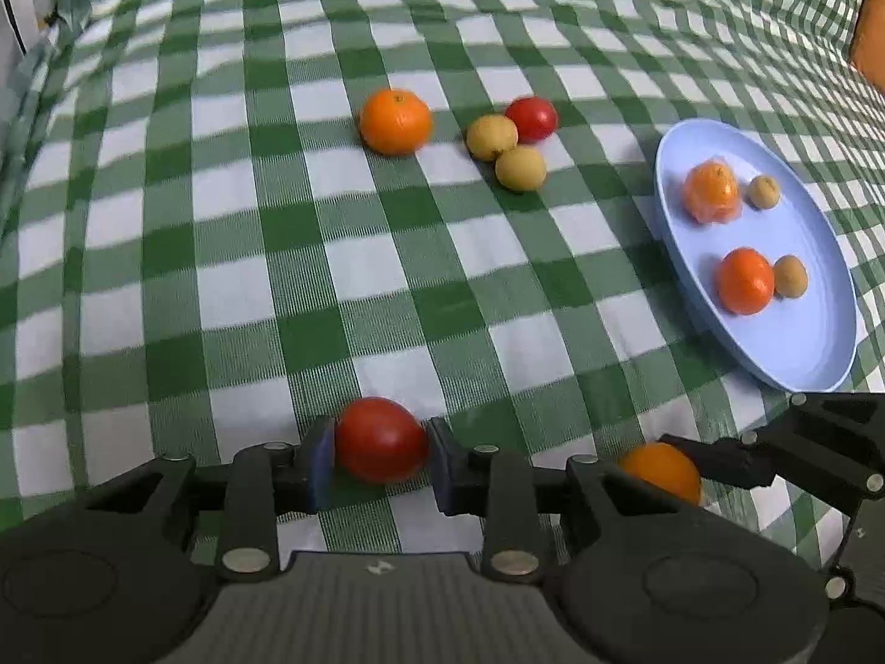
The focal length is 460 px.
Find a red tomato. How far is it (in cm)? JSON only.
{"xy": [380, 443], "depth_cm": 14.2}
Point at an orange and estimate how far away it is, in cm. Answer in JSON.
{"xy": [397, 121], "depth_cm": 22.2}
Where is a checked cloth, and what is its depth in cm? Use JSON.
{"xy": [182, 260], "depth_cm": 20.3}
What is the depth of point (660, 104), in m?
0.28
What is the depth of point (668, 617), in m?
0.04
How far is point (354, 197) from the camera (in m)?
0.23
